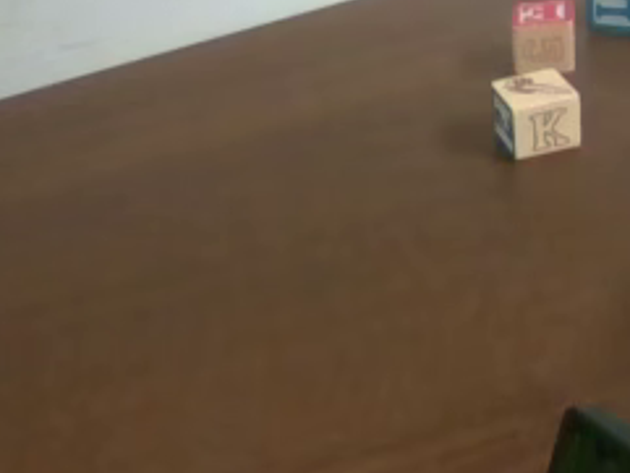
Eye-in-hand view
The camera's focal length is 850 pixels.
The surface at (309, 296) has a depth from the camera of 37.7 cm.
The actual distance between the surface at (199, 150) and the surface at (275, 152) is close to 4.8 cm.
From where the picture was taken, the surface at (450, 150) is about 45.3 cm away.
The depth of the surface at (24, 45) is 57.8 cm.
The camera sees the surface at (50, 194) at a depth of 48.0 cm.
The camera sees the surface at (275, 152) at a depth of 47.7 cm.
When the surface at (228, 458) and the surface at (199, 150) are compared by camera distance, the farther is the surface at (199, 150).
